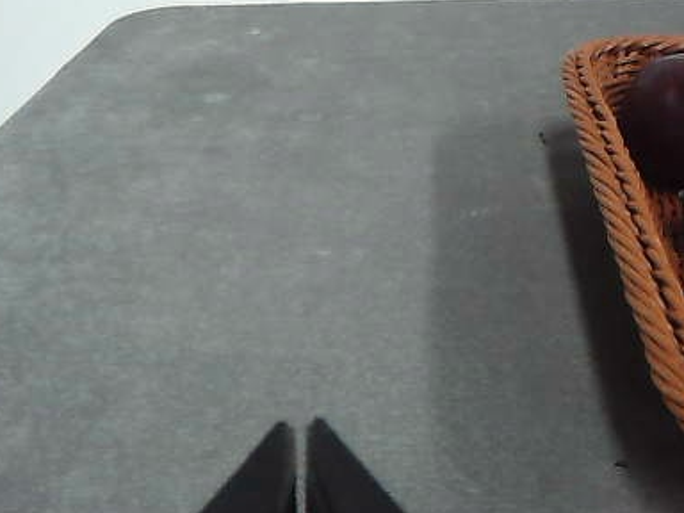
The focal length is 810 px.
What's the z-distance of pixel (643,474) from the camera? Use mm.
262

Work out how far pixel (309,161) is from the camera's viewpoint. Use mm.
457

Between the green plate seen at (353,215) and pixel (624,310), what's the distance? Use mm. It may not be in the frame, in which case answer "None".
None

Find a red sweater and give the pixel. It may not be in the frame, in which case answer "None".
None

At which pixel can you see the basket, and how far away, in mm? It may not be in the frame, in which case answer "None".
(681,337), 225 mm

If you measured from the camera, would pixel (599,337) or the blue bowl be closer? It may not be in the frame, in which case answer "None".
None

